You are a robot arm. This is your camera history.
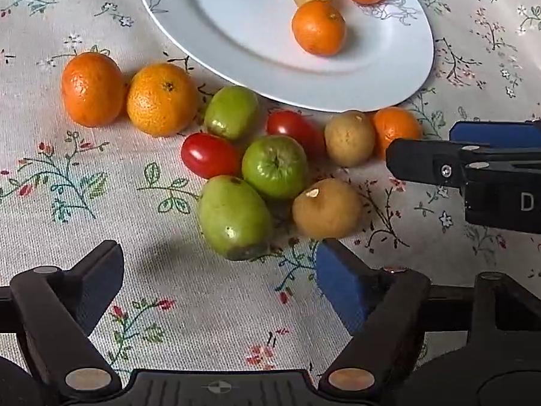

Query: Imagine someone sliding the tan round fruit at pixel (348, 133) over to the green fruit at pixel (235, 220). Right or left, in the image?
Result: left
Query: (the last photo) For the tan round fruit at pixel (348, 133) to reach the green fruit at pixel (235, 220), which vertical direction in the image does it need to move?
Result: down
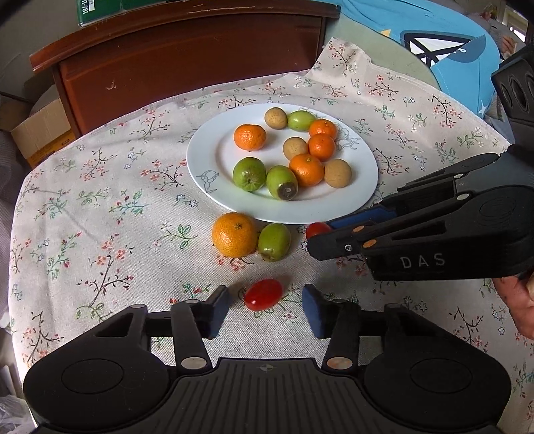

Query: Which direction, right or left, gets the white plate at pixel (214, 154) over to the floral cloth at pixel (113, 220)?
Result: left
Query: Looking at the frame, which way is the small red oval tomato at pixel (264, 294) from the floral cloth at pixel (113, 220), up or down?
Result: down
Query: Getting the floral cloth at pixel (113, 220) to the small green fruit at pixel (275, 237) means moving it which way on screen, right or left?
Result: right
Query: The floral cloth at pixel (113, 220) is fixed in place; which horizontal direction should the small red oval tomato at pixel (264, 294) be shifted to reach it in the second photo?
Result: left
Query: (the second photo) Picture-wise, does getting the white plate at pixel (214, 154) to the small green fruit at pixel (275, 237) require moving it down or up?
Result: down
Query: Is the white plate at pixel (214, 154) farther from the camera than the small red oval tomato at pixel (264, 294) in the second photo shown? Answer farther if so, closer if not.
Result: farther
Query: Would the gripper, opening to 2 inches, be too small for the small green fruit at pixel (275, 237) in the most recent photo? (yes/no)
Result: No
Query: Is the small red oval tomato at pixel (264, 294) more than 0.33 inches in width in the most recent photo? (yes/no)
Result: Yes
